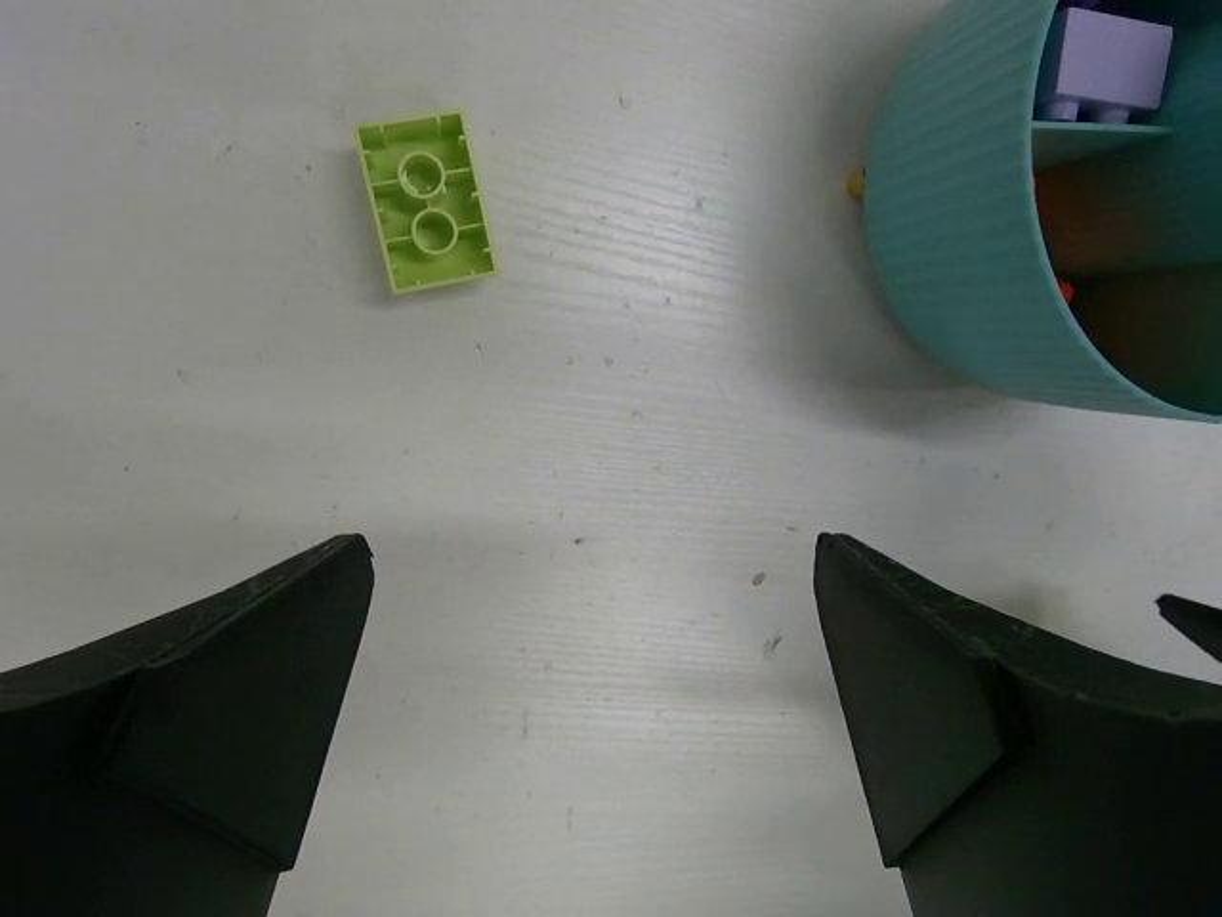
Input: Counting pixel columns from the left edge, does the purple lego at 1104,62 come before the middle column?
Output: No
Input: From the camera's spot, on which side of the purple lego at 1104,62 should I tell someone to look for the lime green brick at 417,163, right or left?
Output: Left
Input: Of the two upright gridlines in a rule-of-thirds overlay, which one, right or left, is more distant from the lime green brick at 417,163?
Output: Right
